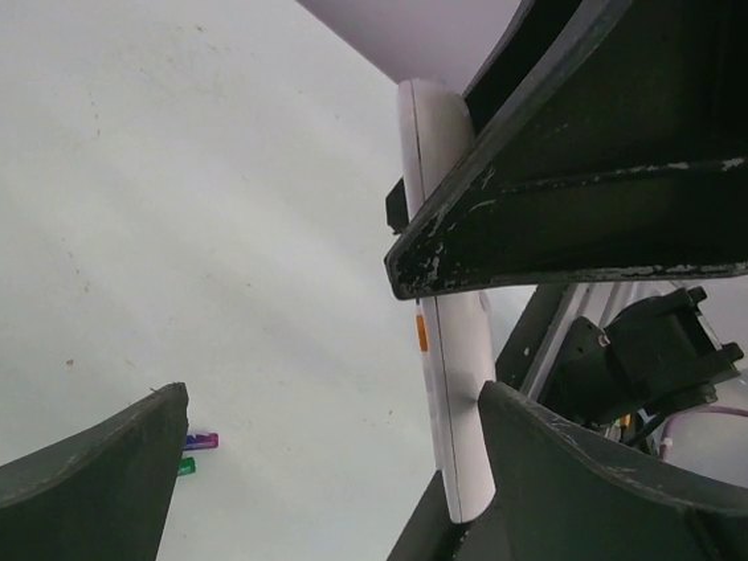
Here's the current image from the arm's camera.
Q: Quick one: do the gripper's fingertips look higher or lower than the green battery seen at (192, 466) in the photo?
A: Higher
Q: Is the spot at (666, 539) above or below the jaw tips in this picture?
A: Below
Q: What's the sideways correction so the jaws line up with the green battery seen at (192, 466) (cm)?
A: Left: 9.1 cm
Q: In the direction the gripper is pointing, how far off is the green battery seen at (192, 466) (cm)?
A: 5.6 cm
